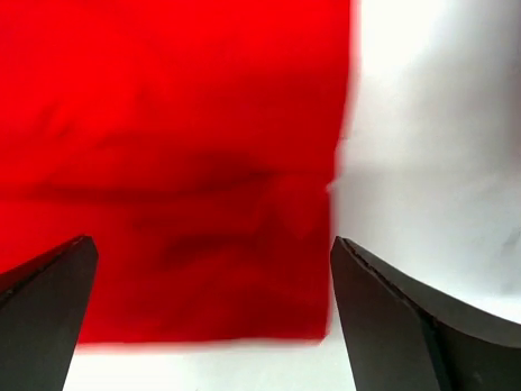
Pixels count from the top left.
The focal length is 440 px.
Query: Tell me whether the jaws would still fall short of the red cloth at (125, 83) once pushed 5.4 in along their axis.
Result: nope
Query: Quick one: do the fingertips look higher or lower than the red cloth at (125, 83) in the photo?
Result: lower
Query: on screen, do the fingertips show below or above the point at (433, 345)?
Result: above
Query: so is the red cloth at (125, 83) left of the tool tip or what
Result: yep
